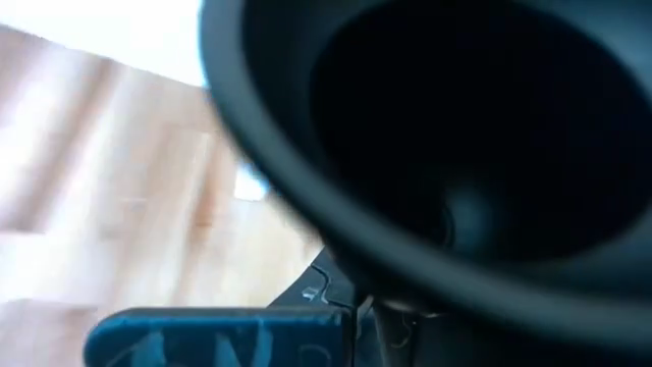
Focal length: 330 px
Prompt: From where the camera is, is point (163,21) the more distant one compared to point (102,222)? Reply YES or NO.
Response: NO

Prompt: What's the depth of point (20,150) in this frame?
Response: 0.233 metres

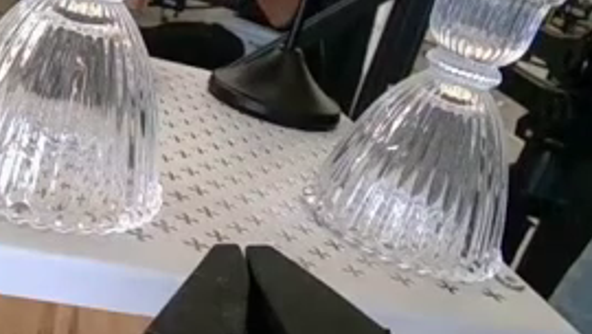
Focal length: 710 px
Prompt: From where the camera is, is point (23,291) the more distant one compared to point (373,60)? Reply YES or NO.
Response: NO

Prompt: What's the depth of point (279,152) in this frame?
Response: 0.268 metres

